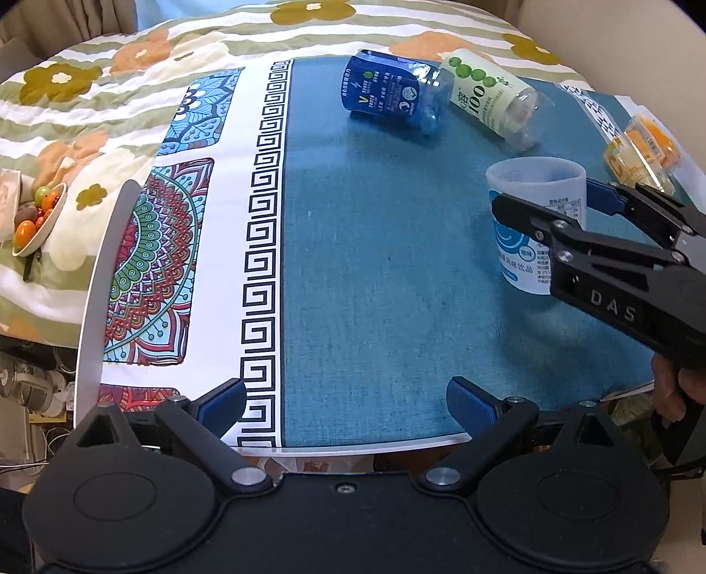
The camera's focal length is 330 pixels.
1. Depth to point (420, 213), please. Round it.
0.24 m.
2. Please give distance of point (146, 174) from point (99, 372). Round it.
0.48 m.
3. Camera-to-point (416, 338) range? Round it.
0.20 m.
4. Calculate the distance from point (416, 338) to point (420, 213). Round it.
0.10 m.
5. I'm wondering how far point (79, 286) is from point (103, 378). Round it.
0.45 m.
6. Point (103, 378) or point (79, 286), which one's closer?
Point (103, 378).
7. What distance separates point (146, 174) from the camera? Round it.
0.50 m.
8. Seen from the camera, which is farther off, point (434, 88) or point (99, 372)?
Point (434, 88).
